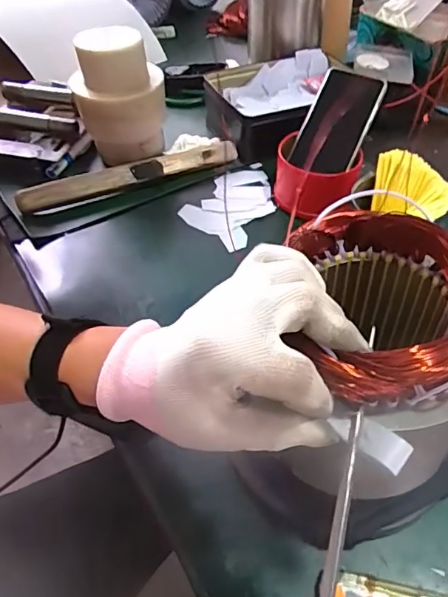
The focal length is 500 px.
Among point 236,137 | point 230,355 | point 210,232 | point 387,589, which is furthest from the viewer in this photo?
point 236,137

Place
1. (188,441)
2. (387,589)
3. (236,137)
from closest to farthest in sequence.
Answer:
(188,441) < (387,589) < (236,137)

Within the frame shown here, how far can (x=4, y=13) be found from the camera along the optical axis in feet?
2.762

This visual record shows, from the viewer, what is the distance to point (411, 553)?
1.141ft

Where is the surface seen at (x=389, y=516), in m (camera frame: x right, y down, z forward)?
(0.121, 0.159, 0.348)

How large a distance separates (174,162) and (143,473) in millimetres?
416

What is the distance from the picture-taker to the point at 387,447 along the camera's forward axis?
0.244 m

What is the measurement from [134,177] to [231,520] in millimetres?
438

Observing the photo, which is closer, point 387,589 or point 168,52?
point 387,589

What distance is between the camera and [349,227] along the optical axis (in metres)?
0.335

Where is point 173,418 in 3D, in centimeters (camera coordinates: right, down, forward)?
(-2.7, 6.6, 27.4)

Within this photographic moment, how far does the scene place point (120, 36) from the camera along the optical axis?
2.067 feet

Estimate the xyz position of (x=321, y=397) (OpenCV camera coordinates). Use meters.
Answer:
(0.048, 0.048, 0.239)

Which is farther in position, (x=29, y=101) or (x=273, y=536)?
(x=29, y=101)

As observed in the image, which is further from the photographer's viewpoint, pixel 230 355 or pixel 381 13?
pixel 381 13

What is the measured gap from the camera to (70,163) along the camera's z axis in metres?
0.707

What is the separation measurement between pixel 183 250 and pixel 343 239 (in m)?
0.296

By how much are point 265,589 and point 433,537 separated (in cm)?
13.0

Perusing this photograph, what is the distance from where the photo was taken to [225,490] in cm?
37.8

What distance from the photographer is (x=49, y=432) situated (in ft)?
4.312

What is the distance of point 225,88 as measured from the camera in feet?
2.459

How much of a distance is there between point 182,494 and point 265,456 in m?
0.069

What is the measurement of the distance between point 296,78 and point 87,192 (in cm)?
38.0
